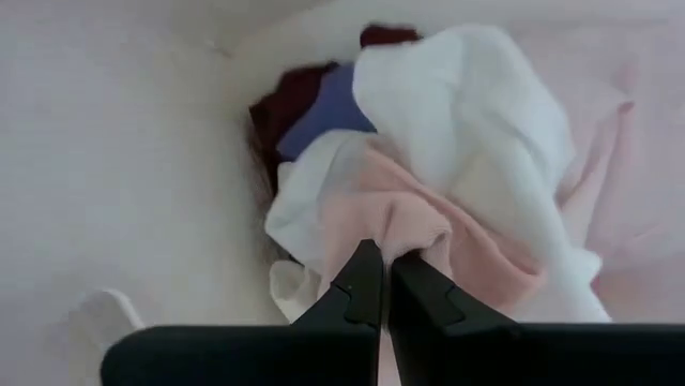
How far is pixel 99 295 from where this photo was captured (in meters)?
0.28

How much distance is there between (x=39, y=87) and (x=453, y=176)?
0.31 m

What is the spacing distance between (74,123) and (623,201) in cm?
41.3

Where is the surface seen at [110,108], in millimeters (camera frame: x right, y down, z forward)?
(-178, -66, 259)

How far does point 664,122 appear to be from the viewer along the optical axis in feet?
0.76

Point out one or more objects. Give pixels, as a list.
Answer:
- pale pink cloth (379, 220)

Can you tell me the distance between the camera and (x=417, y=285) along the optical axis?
0.240 feet

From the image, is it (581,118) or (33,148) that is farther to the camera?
(33,148)

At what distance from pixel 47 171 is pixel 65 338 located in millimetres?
134

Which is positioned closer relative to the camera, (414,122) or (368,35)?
(414,122)

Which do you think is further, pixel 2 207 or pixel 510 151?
pixel 2 207

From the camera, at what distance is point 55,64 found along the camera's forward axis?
25.3cm

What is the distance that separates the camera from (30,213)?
263mm

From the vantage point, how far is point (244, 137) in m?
0.26

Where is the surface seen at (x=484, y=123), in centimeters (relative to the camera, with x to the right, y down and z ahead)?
(5.4, -2.8, 13.4)

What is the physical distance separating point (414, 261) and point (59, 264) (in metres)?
0.30

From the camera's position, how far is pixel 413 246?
94 mm

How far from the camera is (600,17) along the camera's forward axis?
222 mm
